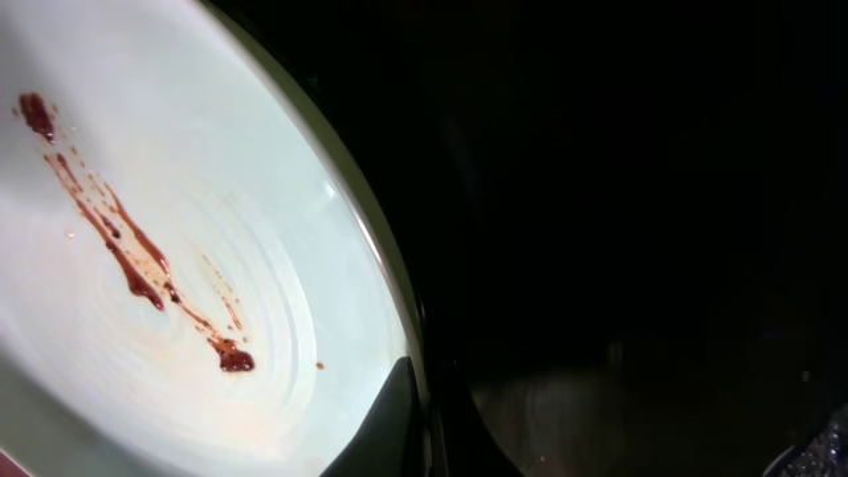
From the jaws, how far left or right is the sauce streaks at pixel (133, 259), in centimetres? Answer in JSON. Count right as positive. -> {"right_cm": -7.7}
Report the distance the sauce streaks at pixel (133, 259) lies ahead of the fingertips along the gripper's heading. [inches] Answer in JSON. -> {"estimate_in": 1.1}
